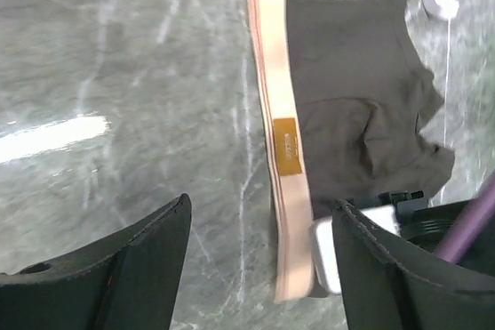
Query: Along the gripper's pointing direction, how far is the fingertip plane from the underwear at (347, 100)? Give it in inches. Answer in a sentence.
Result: The fingertips would come level with the underwear at (347, 100) after a forward move of 8.7 inches.
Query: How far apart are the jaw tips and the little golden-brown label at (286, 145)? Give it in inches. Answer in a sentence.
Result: The Euclidean distance from the gripper fingertips to the little golden-brown label at (286, 145) is 8.0 inches.
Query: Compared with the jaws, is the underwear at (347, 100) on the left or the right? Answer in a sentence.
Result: Horizontally, the underwear at (347, 100) is offset from the gripper to the right.
